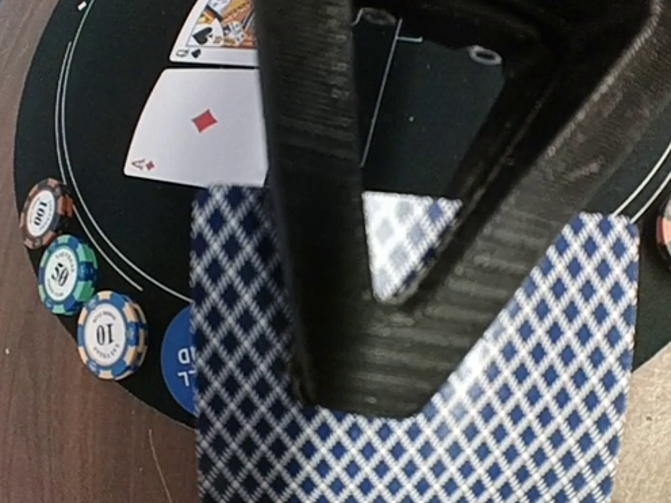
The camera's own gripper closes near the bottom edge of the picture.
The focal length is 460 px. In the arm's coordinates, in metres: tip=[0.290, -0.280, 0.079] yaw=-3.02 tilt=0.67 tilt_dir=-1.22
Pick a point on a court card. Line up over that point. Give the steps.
Court card: at (229, 22)
Going straight down, the gripper lands at: (400, 490)
Offset right in the image ≈ -0.104 m
Offset up in the image ≈ 0.197 m
Image right, in the arm's axes = (cos(yaw), sin(yaw)) = (cos(-3.02), sin(-3.02)) = (-0.993, -0.121)
Image up, in the arm's axes = (-sin(yaw), cos(yaw)) = (0.121, -0.993)
Move = offset right * image right + offset up * image up = -0.104 * (-0.993, -0.121) + 0.197 * (0.121, -0.993) = (0.127, -0.183) m
New position = tip + move = (0.290, -0.280) + (0.127, -0.183) = (0.417, -0.463) m
Length of the move = sqrt(0.127^2 + (-0.183)^2) = 0.223 m
Lined up before moving (within 0.02 m)? 0.223 >= 0.02, so no
